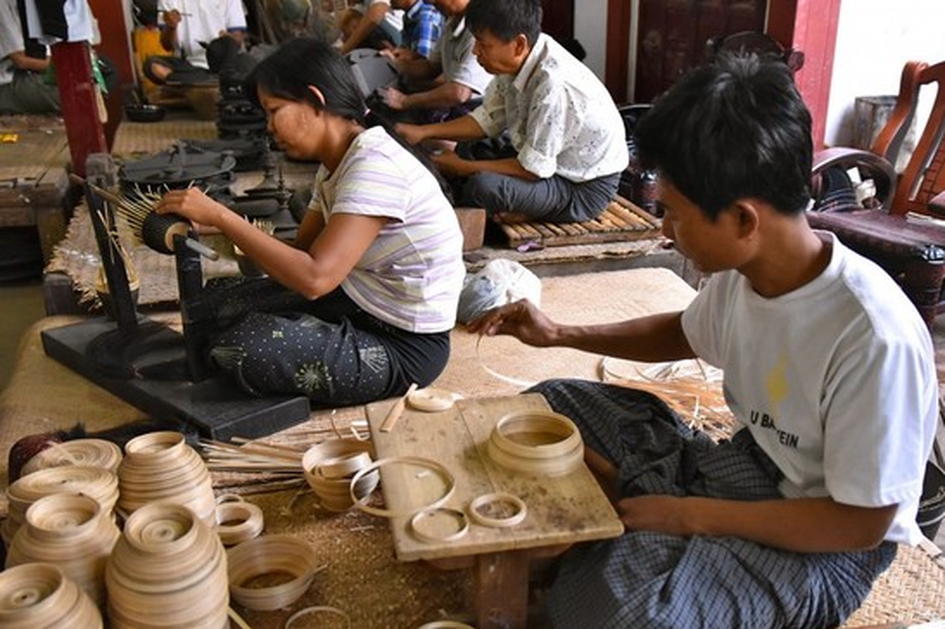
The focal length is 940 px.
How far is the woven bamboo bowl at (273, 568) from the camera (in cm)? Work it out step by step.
Edges: (227, 570), (318, 570)
Actual size ≈ 21.6 cm
Apparent size = 318 − 227 = 91 px
Distance from the camera = focal length × actual size ÷ apparent size = 940 × 21.6 ÷ 91 = 223.1 cm
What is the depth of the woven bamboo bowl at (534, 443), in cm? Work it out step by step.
Edges: (486, 444), (583, 444)
Actual size ≈ 21.3 cm
Apparent size = 583 − 486 = 97 px
Distance from the camera = focal length × actual size ÷ apparent size = 940 × 21.3 ÷ 97 = 206.4 cm
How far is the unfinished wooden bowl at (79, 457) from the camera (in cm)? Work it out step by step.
Edges: (29, 460), (122, 457)
Actual size ≈ 22.3 cm
Apparent size = √((122 − 29)² + (460 − 457)²) = 93 px
Distance from the camera = focal length × actual size ÷ apparent size = 940 × 22.3 ÷ 93 = 225.4 cm
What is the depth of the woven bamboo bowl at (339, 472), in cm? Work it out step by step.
Edges: (303, 475), (377, 475)
Actual size ≈ 19.5 cm
Apparent size = 377 − 303 = 74 px
Distance from the camera = focal length × actual size ÷ apparent size = 940 × 19.5 ÷ 74 = 247.7 cm
